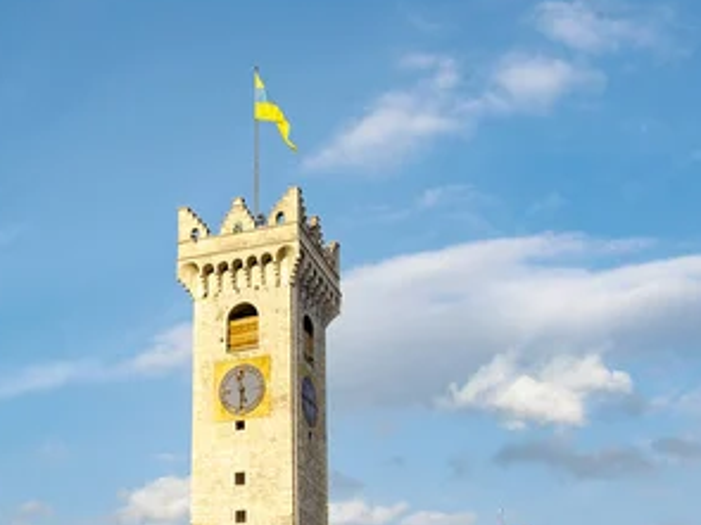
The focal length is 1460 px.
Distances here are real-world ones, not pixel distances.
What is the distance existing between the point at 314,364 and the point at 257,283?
5.09m

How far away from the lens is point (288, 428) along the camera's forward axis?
66.9 meters

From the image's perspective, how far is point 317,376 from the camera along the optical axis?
237 feet

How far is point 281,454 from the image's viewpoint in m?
66.6

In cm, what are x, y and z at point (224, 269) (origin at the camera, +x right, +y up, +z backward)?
(-620, -35, -7146)

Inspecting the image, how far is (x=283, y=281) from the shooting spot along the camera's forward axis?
230 feet

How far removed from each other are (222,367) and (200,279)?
494 cm

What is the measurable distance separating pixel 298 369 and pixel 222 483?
645 cm

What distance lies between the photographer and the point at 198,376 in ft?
230

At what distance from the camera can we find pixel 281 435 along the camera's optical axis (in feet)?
220

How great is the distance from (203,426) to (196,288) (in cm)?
729

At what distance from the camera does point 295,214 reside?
234 ft

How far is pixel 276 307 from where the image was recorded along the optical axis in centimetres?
6976

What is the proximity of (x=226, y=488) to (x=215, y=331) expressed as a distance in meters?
7.99

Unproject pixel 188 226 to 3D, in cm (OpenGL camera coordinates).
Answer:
(-820, 181, -7372)

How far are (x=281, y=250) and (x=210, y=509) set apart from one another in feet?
42.3

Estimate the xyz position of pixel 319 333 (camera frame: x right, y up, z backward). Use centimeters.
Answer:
(-158, -362, -7385)

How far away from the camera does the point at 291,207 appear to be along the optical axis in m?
71.8
